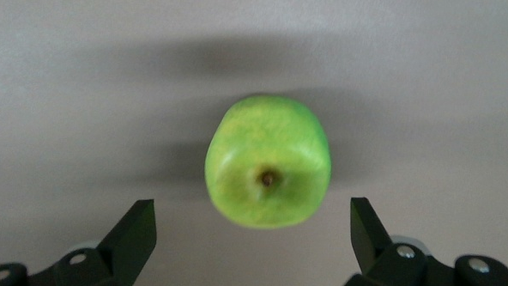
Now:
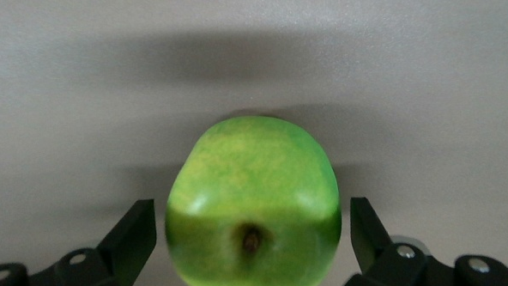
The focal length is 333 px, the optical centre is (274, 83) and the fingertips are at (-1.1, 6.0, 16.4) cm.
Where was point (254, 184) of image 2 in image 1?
[269, 137]
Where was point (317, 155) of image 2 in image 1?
[313, 120]
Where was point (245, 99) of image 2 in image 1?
[257, 84]
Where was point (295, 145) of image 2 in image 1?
[297, 113]
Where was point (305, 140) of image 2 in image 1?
[304, 110]
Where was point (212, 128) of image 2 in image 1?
[236, 104]
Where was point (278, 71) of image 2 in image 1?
[282, 64]
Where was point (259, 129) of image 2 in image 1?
[271, 102]
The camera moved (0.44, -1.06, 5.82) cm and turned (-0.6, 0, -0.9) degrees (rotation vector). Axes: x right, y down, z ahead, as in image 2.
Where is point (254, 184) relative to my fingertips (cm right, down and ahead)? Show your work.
Match in image 1: (269, 137)
Lens distortion: small
Corrected for the turn = (269, 137) rotated by (0.6, 0, 0.9) degrees = (268, 133)
Shift in y = 133 − 184 = -51 px
Pixels from centre = 133 − 83 = 50 px
Depth = (focal length × move down − pixels from centre × move ahead) / shift = (333 × (-1.06) − 50 × 5.82) / (-51) = (-352.98 − 291) / (-51) = -643.98 / (-51) = 12.6 cm
Right of the camera = (x − centre x) × depth / focal length = (254 − 274) × 12.6 / 333 = -0.8 cm
Down from the camera = (y − centre y) × depth / focal length = (184 − 83) × 12.6 / 333 = 3.8 cm
From the fingertips = (right, down, depth) − fingertips = (-0.8, 3.8, 12.6) − (-1.1, 6.0, 16.4) = (0.3, -2.2, -3.8) cm
If I closed now, would that point be between the fingertips? no
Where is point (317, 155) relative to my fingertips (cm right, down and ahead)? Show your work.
Match in image 1: (313, 120)
Lens distortion: small
Corrected for the turn = (313, 120) rotated by (0.6, 0, 0.9) degrees = (312, 117)
Shift in y = 117 − 155 = -38 px
Pixels from centre = 117 − 83 = 34 px
Depth = (focal length × move down − pixels from centre × move ahead) / shift = (333 × (-1.06) − 34 × 5.82) / (-38) = (-352.98 − 197.88) / (-38) = -550.86 / (-38) = 14.5 cm
Right of the camera = (x − centre x) × depth / focal length = (317 − 274) × 14.5 / 333 = 1.9 cm
Down from the camera = (y − centre y) × depth / focal length = (155 − 83) × 14.5 / 333 = 3.1 cm
From the fingertips = (right, down, depth) − fingertips = (1.9, 3.1, 14.5) − (-1.1, 6.0, 16.4) = (3.0, -2.9, -1.9) cm
If I closed now, would that point be between the fingertips? no
